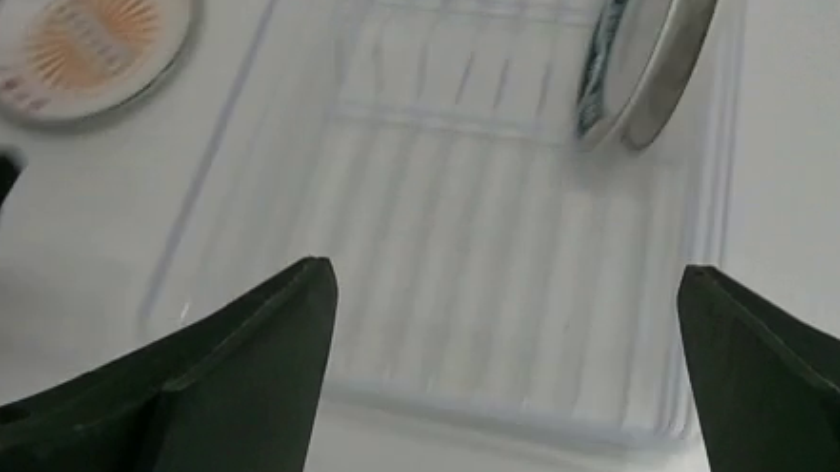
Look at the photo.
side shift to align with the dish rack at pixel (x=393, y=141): left: 8 centimeters
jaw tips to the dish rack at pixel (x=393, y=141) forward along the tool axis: 31 centimeters
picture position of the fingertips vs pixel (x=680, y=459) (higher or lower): higher
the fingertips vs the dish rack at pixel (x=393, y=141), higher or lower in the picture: lower
